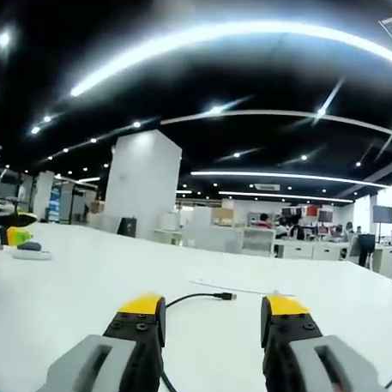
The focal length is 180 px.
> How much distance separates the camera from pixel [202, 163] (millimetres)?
~5443 millimetres
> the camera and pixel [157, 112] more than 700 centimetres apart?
Nope
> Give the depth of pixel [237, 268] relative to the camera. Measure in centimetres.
~67.6 centimetres
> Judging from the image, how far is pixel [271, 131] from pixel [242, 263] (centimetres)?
~343.0 centimetres
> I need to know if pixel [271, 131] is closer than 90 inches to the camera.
Nope
